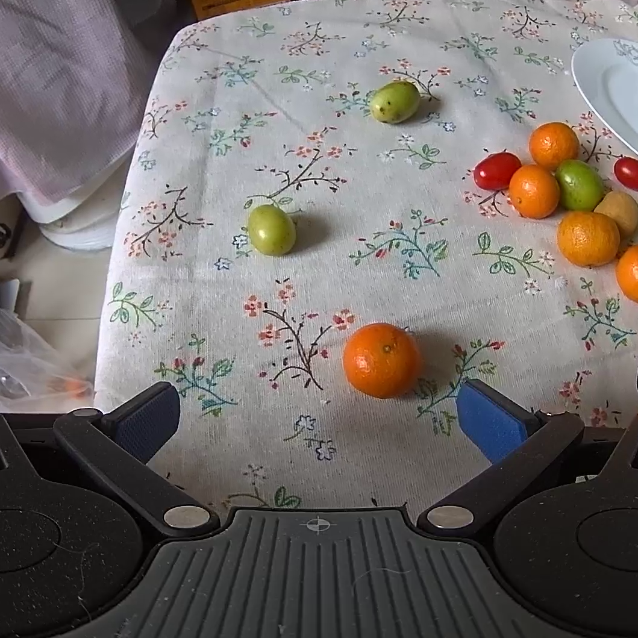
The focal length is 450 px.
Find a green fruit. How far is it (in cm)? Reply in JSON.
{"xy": [394, 102], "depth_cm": 26.6}
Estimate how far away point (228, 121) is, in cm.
30.0
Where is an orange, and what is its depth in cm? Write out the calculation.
Pixel: (380, 357)
Edge pixels: (344, 348), (419, 373)
Size in the image = √((419 - 344)² + (373 - 348)²) = 79 px
True size ≈ 3.2 cm
Distance from the camera = focal length × true size / size in the image = 450 × 3.2 / 79 = 18.2 cm
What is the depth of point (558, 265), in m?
0.215
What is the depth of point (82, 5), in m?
0.386
